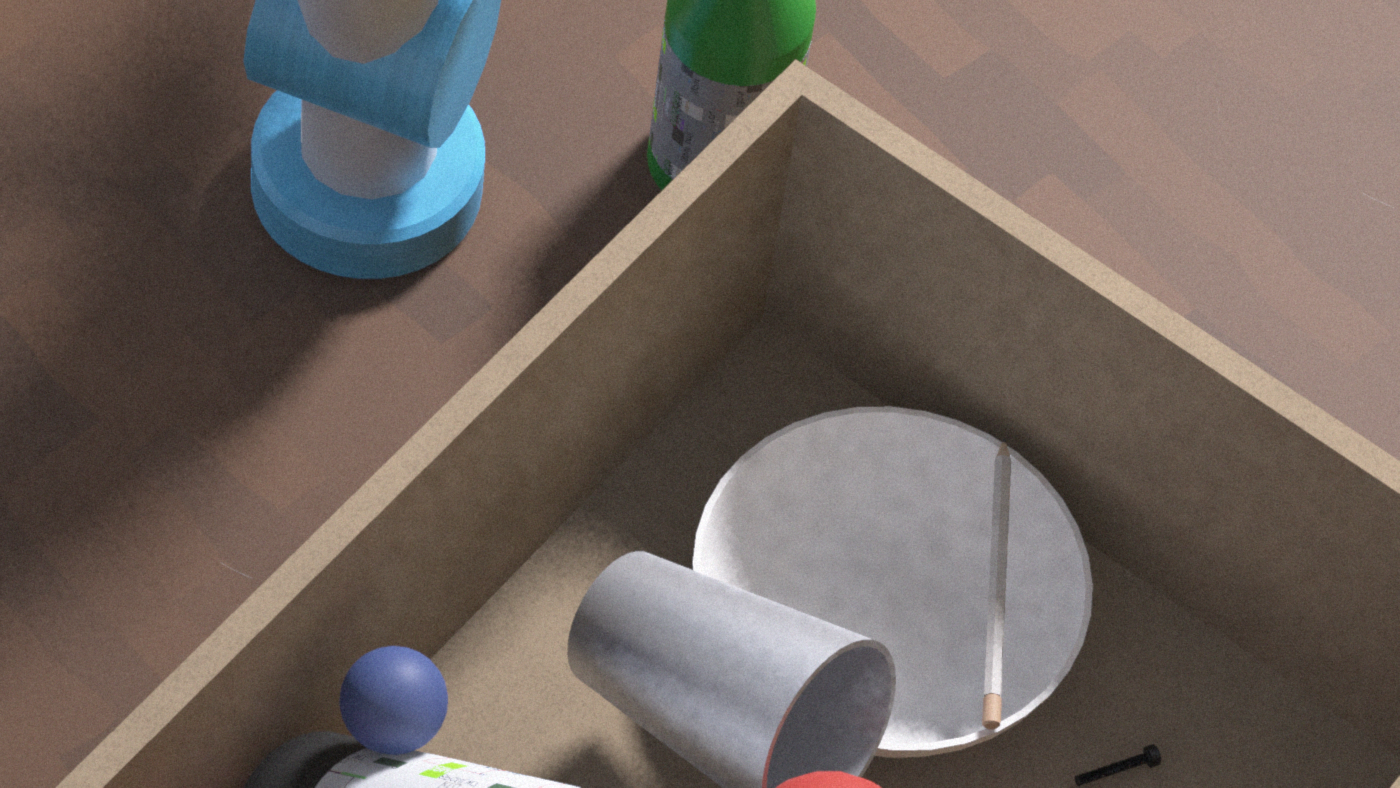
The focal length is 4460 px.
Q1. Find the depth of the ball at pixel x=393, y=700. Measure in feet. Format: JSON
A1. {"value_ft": 5.7}

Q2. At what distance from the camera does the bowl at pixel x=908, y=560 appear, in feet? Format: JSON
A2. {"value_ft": 6.4}

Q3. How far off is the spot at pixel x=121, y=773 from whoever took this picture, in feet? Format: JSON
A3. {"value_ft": 5.5}

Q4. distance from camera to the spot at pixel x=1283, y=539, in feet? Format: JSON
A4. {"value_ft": 6.1}

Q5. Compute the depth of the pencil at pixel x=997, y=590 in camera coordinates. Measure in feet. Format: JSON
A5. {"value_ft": 6.2}

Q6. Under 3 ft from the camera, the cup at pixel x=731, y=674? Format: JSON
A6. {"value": false}

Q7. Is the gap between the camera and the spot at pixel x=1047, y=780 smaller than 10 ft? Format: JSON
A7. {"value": true}

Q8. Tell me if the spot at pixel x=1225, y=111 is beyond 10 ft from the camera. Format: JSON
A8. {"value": false}

